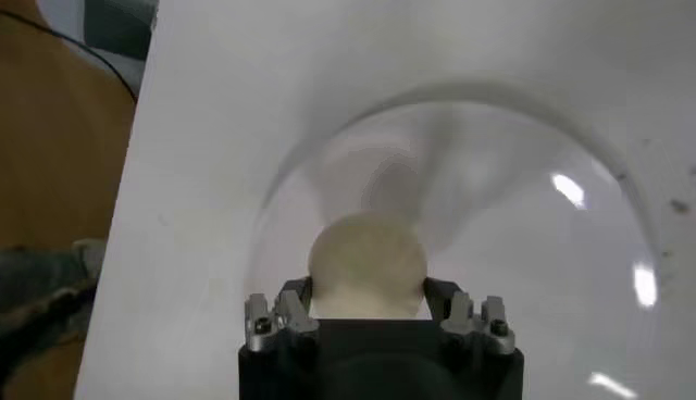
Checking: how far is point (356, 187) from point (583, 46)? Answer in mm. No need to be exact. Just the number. 204
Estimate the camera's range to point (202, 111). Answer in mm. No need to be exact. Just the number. 293
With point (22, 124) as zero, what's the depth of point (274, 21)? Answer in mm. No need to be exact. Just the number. -823
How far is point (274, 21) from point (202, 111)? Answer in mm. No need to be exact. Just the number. 93
